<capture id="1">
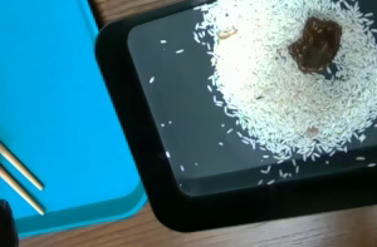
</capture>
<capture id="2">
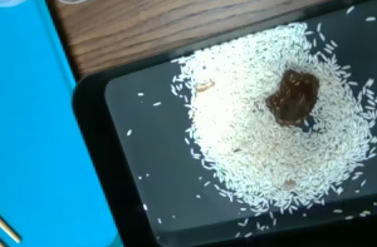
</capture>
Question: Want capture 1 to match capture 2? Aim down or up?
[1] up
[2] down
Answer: [1]

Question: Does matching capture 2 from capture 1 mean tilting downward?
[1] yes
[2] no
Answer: [2]

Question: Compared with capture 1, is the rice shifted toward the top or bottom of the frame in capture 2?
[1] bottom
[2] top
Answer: [1]

